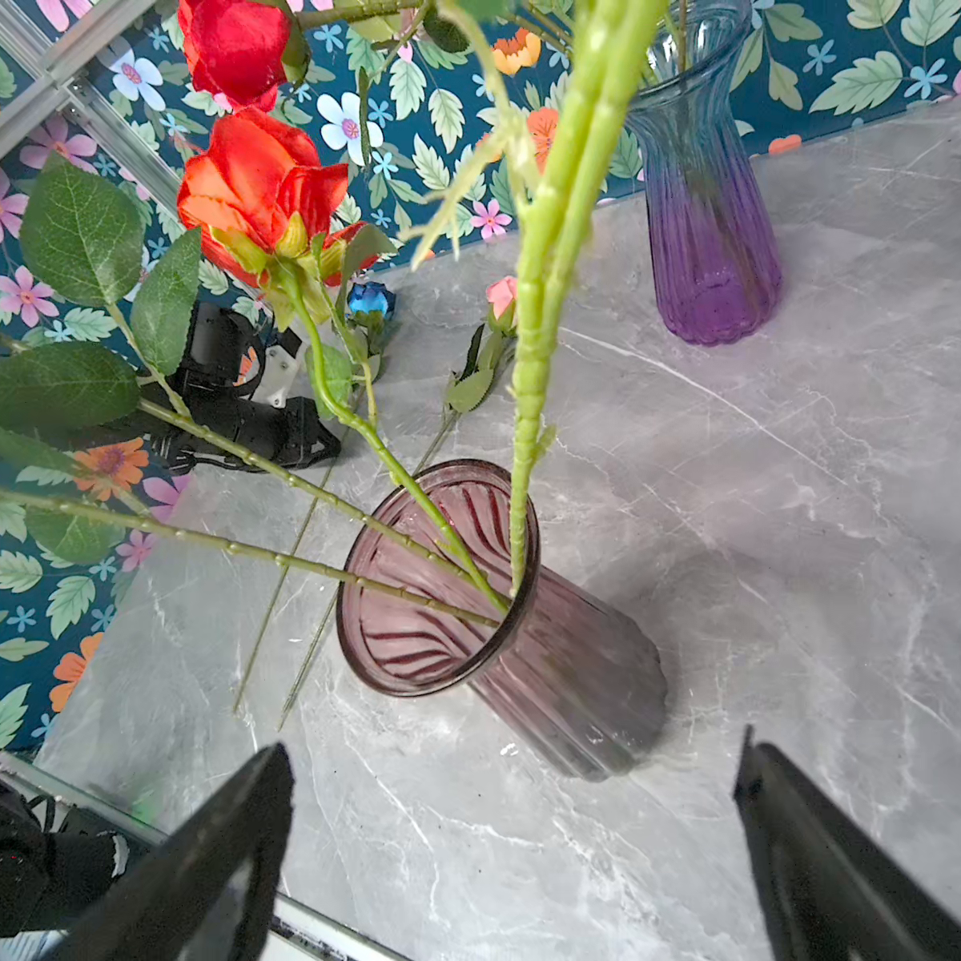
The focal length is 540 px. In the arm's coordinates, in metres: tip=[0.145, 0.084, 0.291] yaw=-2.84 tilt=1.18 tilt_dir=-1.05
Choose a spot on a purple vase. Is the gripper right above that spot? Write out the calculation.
Purple vase: pixel (709, 222)
Where the gripper would land: (748, 861)
Gap right in the picture ≈ 0.082 m (as if seen from straight overhead; perspective puts the point's pixel left of the landing spot)
Gap up in the picture ≈ 0.359 m
Picture right, in the arm's axes = (cos(yaw), sin(yaw)) = (cos(-2.84), sin(-2.84)) = (-0.955, -0.297)
Picture up, in the arm's axes = (-sin(yaw), cos(yaw)) = (0.297, -0.955)
Move = gap right · picture right + gap up · picture up = 0.082 · (-0.955, -0.297) + 0.359 · (0.297, -0.955) = (0.028, -0.367) m
Target = tip + move = (0.145, 0.084) + (0.028, -0.367) = (0.173, -0.283) m
Length of the move = √(0.028² + (-0.367)²) = 0.368 m
Lined up (within 0.02 m)? 0.368 ≥ 0.02, so no
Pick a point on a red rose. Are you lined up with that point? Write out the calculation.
Red rose: pixel (260, 178)
Where the gripper would land: (748, 861)
Gap right in the picture ≈ -0.084 m
Gap up in the picture ≈ 0.193 m
Picture right, in the arm's axes = (cos(yaw), sin(yaw)) = (cos(-2.84), sin(-2.84)) = (-0.955, -0.297)
Picture up, in the arm's axes = (-sin(yaw), cos(yaw)) = (0.297, -0.955)
Move = gap right · picture right + gap up · picture up = -0.084 · (-0.955, -0.297) + 0.193 · (0.297, -0.955) = (0.138, -0.159) m
Target = tip + move = (0.145, 0.084) + (0.138, -0.159) = (0.283, -0.075) m
Length of the move = √(0.138² + (-0.159)²) = 0.211 m
Lined up (within 0.02 m)? 0.211 ≥ 0.02, so no
